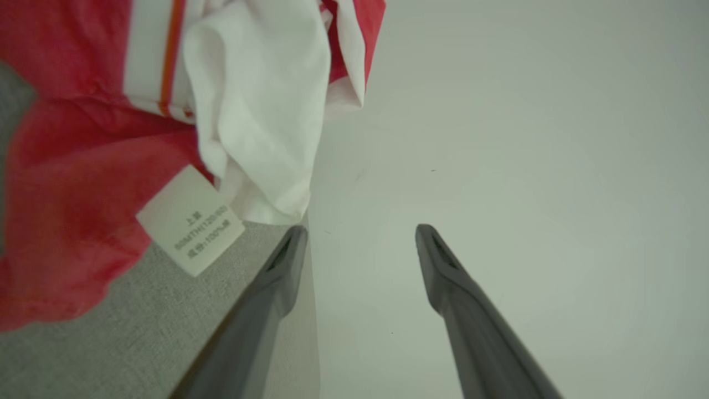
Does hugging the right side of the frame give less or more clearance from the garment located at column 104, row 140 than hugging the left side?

more

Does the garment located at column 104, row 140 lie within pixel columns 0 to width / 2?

yes

